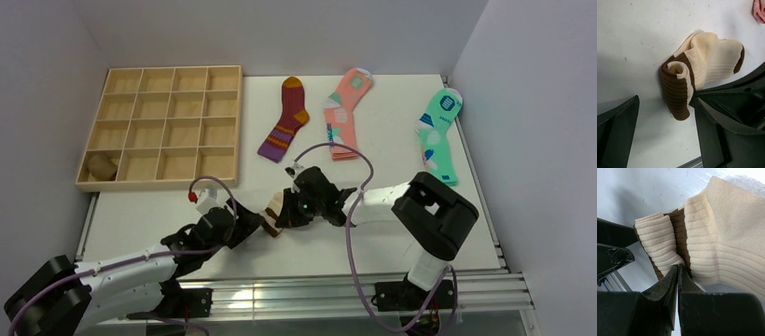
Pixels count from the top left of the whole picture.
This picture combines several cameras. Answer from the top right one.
Determine how far the end effector tips are from the partial roll at 678,86.
Estimated at 0.8 inches.

